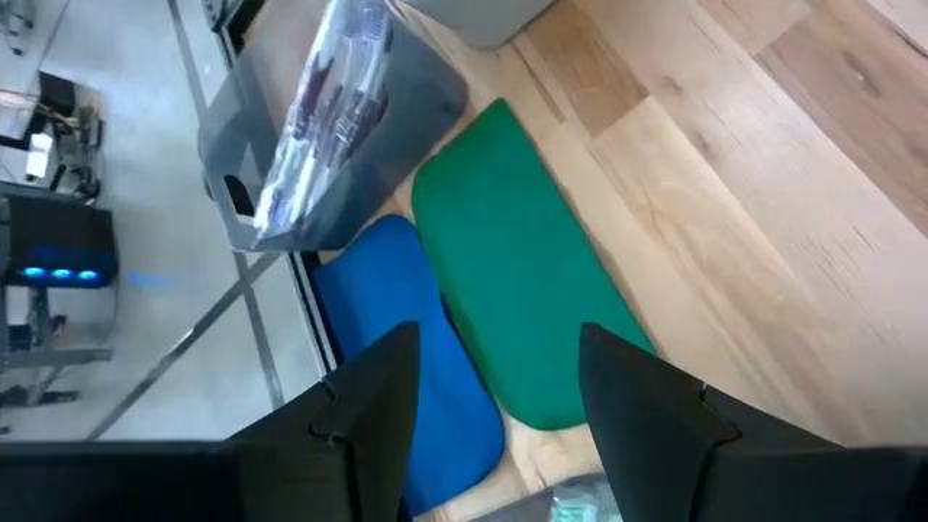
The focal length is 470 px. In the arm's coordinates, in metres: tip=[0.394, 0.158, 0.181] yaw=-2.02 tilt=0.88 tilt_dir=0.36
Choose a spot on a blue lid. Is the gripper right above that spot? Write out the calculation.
Blue lid: pixel (447, 412)
Spot straight below the gripper: (708, 355)
Gap right in the picture ~ -0.157 m
Gap up in the picture ~ -0.035 m
Picture right, in the arm's axes = (cos(yaw), sin(yaw)) = (cos(-2.02), sin(-2.02)) = (-0.434, -0.901)
Picture up, in the arm's axes = (-sin(yaw), cos(yaw)) = (0.901, -0.434)
Move = gap right * picture right + gap up * picture up = -0.157 * (-0.434, -0.901) + (-0.035) * (0.901, -0.434) = (0.037, 0.157) m
Goal = tip + move = (0.394, 0.158) + (0.037, 0.157) = (0.431, 0.315) m
Distance to move = sqrt(0.037**2 + 0.157**2) = 0.161 m
Lined up (within 0.02 m)? 0.161 >= 0.02, so no
